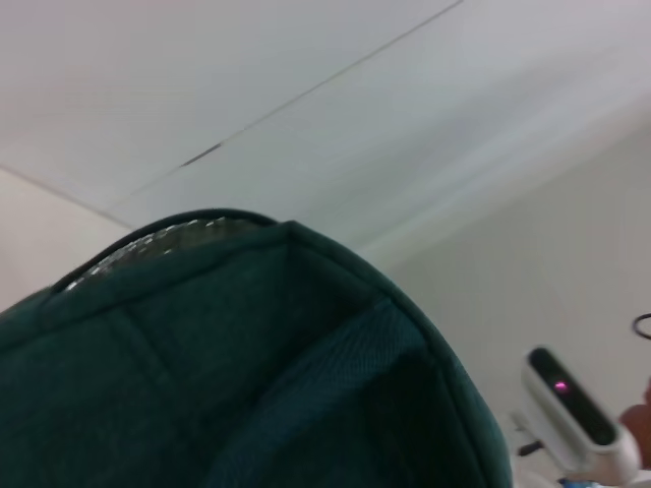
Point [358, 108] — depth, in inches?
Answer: About 28.2 inches.
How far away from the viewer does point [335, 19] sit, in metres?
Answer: Around 0.538 metres.
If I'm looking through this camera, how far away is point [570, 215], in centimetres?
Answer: Approximately 173.3 centimetres.
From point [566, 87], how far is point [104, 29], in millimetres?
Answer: Estimated: 821 millimetres.
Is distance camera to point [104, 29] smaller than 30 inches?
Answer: Yes.
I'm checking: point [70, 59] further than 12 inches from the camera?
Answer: Yes.
